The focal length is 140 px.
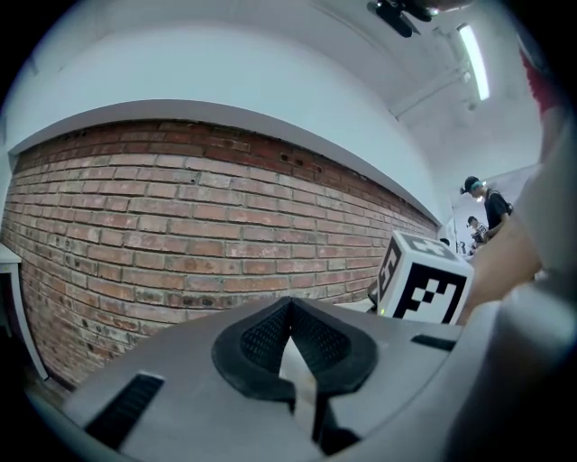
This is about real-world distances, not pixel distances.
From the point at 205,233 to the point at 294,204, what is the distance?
14.24 inches

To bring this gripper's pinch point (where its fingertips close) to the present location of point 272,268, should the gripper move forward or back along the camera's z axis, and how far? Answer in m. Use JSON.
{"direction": "forward", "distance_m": 0.384}

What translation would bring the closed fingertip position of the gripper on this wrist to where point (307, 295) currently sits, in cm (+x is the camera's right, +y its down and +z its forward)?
(7.1, 22.2, 43.1)

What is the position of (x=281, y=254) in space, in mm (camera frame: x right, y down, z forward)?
(-28, 90, 516)

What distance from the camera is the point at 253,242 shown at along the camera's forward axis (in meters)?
0.478

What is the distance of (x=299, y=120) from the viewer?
474 millimetres

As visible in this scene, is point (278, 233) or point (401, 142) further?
point (401, 142)

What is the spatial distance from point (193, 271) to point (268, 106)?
2.147 ft

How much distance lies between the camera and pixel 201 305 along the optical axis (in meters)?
0.373

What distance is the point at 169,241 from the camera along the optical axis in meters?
0.360

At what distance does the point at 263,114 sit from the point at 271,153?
17.5 centimetres

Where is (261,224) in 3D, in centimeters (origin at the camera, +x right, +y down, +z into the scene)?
(-10.4, -2.3, 49.8)

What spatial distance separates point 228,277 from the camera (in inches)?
16.73

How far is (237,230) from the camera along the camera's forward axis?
0.459 metres

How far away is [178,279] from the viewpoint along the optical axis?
356 millimetres

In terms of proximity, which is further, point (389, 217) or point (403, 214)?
point (403, 214)

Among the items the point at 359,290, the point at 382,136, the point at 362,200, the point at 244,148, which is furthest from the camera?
the point at 382,136

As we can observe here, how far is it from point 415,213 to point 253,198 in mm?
1774

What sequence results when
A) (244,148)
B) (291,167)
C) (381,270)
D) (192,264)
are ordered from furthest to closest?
(291,167), (244,148), (192,264), (381,270)

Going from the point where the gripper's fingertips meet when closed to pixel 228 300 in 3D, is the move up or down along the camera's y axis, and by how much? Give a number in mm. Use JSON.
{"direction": "down", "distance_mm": 184}

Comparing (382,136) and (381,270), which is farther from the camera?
(382,136)

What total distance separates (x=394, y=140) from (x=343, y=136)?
99.0 centimetres

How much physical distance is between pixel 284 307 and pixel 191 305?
454mm

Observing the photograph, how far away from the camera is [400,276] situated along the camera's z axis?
0.084 meters

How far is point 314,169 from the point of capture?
0.650 m

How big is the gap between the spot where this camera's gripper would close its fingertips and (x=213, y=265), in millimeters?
401

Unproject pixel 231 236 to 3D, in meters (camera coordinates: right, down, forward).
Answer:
(-0.198, 0.022, 0.447)
